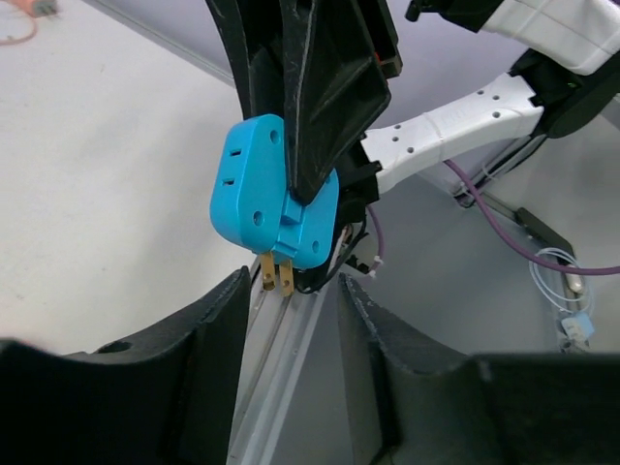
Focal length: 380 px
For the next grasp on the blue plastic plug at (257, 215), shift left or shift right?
left
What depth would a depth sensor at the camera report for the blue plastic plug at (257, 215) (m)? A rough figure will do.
0.15
